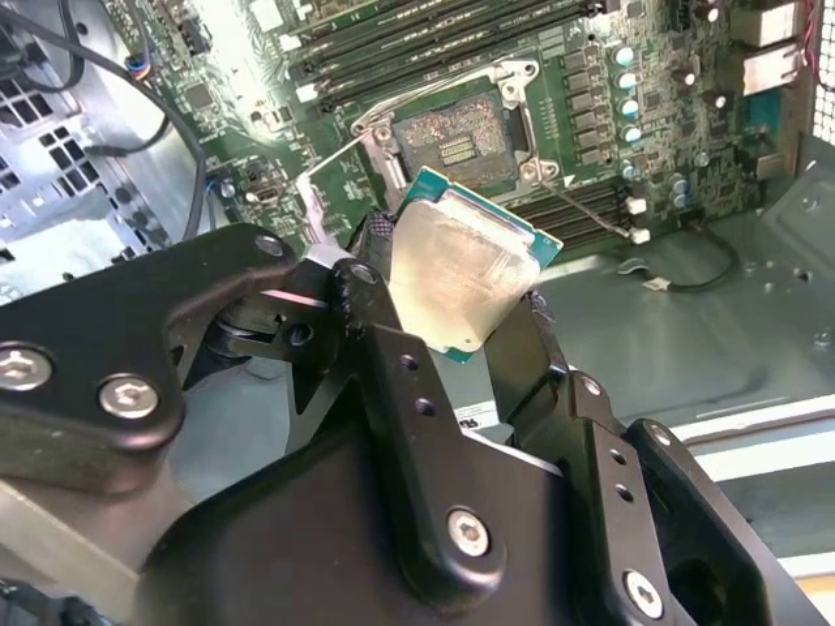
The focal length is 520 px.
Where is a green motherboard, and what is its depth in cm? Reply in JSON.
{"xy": [604, 103], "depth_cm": 27.0}
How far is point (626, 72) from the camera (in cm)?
25.7
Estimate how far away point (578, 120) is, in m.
0.27
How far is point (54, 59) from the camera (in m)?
0.28
